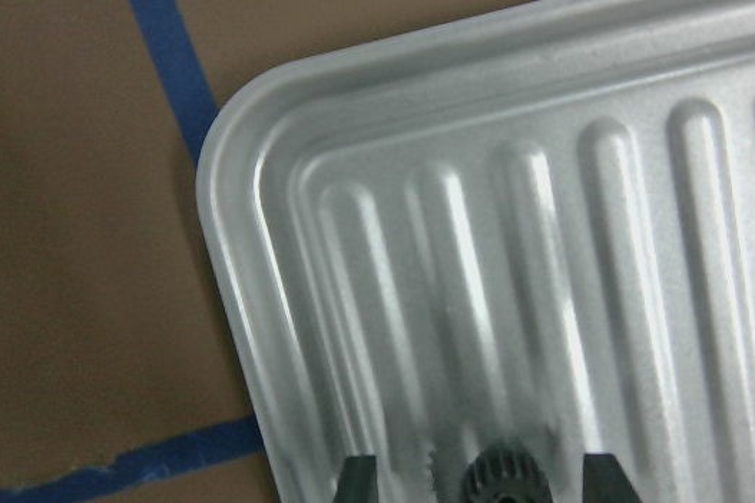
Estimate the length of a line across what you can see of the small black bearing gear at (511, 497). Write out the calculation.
Physical size ≈ 2.1 cm
Edges: (462, 497), (550, 497)
Size in pixels = 550 - 462 = 88 px
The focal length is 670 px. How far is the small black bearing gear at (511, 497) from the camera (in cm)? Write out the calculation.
Distance = focal length * physical size / size in pixels = 670 * 2.1 / 88 = 16.0 cm
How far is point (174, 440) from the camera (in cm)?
16.6
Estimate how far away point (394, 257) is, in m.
0.155
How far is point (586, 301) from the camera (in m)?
0.156
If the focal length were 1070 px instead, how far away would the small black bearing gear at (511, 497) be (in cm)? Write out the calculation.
Distance = focal length * physical size / size in pixels = 1070 * 2.1 / 88 = 25.5 cm
